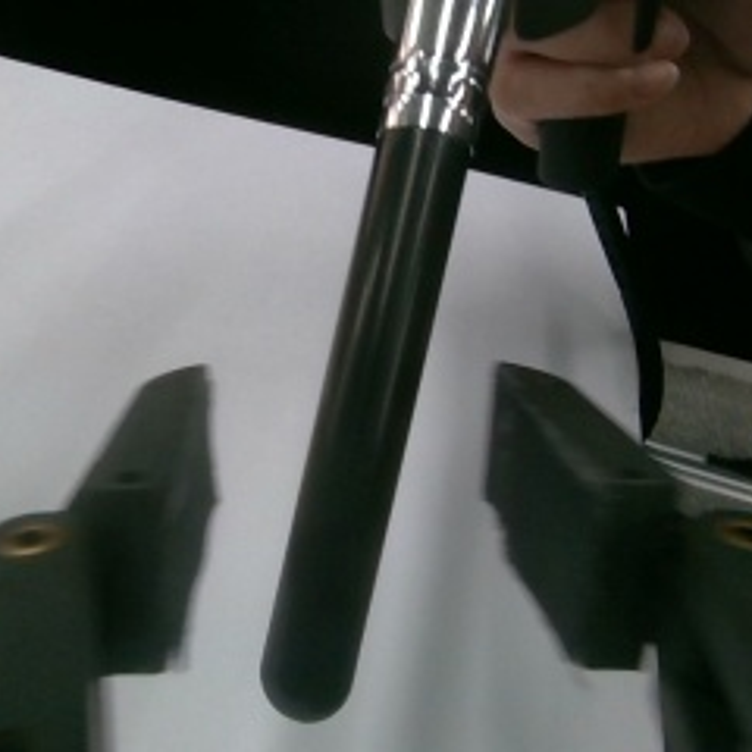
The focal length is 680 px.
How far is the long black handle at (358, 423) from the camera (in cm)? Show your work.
Real span ≈ 1.0 cm
Edges: (316, 414), (405, 434)
Span in pixels = sqrt((405 - 316)^2 + (434 - 414)^2) = 91 px
Distance = focal length * real span / span in pixels = 680 * 1.0 / 91 = 7.5 cm
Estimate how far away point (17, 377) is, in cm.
25.8
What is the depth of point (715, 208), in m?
0.255
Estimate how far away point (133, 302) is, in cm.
30.4
